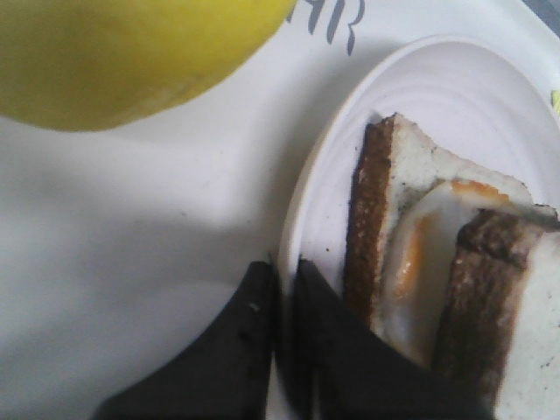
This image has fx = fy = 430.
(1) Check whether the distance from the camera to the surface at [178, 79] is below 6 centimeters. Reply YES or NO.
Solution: NO
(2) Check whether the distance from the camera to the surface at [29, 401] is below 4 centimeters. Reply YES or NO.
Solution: NO
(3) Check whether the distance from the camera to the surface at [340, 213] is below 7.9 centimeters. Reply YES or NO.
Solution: NO
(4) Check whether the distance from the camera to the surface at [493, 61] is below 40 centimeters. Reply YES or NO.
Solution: YES
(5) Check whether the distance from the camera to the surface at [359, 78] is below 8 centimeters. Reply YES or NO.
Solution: NO
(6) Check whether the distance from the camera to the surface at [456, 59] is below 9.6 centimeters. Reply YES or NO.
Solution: NO
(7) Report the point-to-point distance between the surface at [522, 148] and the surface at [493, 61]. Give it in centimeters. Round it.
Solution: 5 centimeters
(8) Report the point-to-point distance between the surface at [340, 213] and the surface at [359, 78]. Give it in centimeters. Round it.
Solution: 7 centimeters
